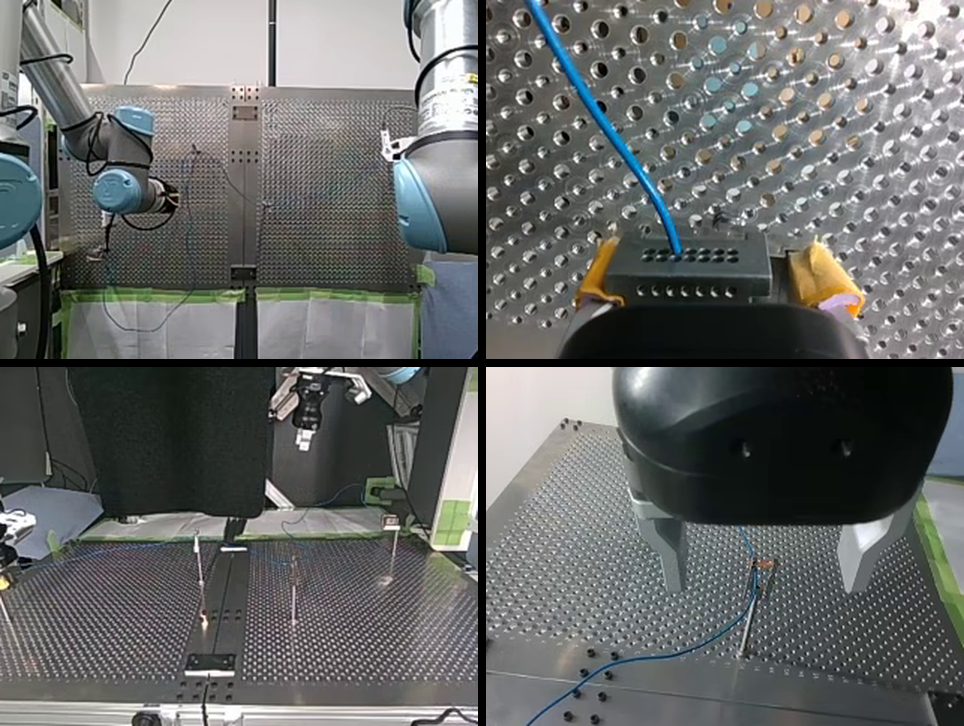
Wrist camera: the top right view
Prompt: Looking at this photo, what's the depth of pixel <564, 32>? Report lengths in inches. Leave out the unit.
Response: 9.1

Prompt: What's the range from the camera to pixel <795, 116>? Report lengths in inches. Leave out the unit.
Response: 9.6

Prompt: please estimate depth for the perforated table near <873, 112>
Report lengths in inches. Leave out the unit.
Response: 9.6

Prompt: Distance, the perforated table near <873, 112> to pixel <564, 32>? Report lengths in inches. Leave out the unit.
Response: 6.6

Prompt: From the camera, how far is pixel <961, 193>? Report lengths in inches. Leave out the unit.
Response: 10.2

Prompt: Estimate depth: pixel <529, 174>. Report lengths in inches. Leave out the unit.
Response: 10.2

